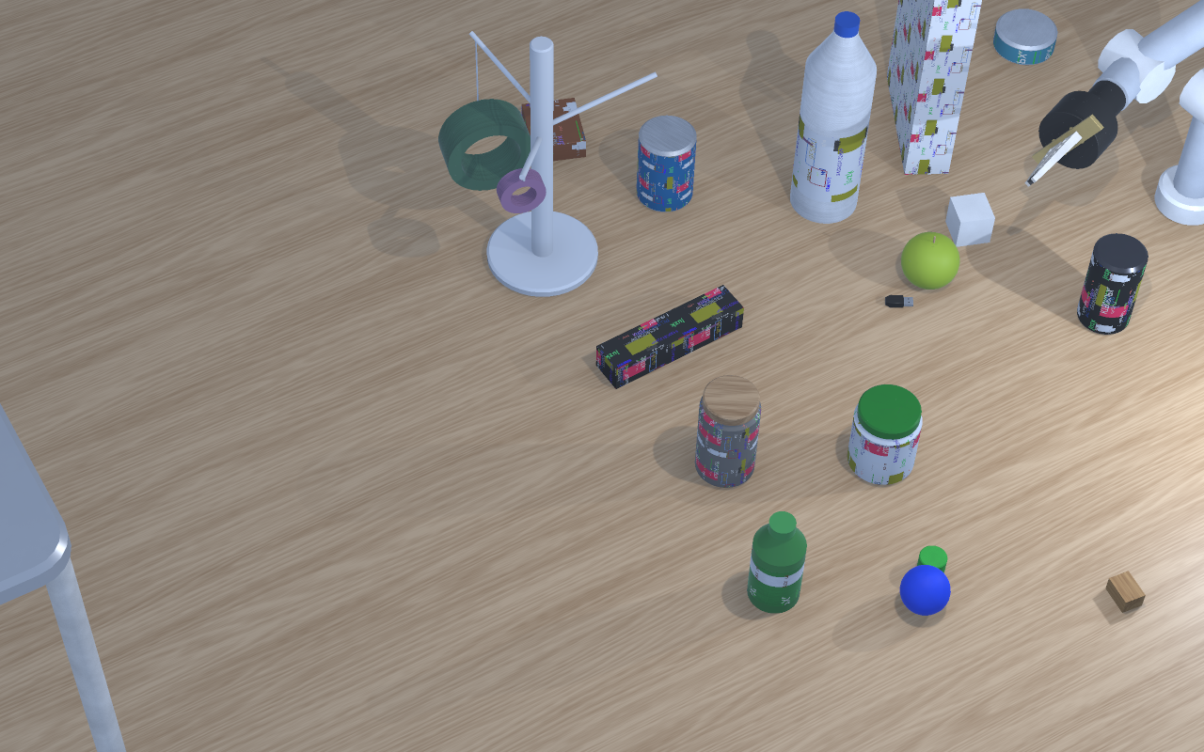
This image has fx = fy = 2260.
estimated depth of the bottle @ (833,124) = 2.79m
range to the jar @ (885,434) = 2.59m
range to point (1142,73) = 2.78m
measured depth of the block @ (1125,591) = 2.55m
